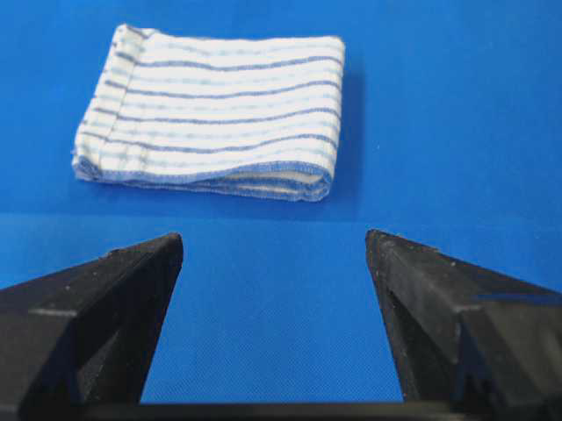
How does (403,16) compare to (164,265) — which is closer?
(164,265)

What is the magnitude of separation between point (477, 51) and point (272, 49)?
169 mm

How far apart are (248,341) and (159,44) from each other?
0.241 metres

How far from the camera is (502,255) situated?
1.109 feet

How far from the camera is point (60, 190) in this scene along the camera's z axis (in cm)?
36.5

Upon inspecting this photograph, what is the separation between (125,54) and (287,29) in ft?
0.450

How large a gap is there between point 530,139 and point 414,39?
0.132 metres

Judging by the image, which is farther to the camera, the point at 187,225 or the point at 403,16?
the point at 403,16

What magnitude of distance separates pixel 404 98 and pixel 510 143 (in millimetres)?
81

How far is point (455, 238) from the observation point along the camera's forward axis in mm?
345

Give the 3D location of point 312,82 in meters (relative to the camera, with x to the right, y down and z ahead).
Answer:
(0.024, -0.094, 0.392)

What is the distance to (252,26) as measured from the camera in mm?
475

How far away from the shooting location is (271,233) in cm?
34.6

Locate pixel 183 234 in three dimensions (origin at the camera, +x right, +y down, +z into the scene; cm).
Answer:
(-5.7, 1.0, 34.5)

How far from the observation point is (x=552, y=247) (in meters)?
0.342

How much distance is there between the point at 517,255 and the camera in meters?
0.338

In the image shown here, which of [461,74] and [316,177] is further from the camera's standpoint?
[461,74]

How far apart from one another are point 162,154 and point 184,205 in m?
0.040

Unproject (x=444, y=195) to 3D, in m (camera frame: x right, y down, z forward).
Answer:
(0.107, -0.015, 0.366)

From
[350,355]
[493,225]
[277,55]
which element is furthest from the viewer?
[277,55]

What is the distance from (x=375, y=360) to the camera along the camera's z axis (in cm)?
29.8

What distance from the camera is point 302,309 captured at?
1.034 ft

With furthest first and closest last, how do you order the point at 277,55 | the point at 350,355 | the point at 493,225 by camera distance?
the point at 277,55 → the point at 493,225 → the point at 350,355
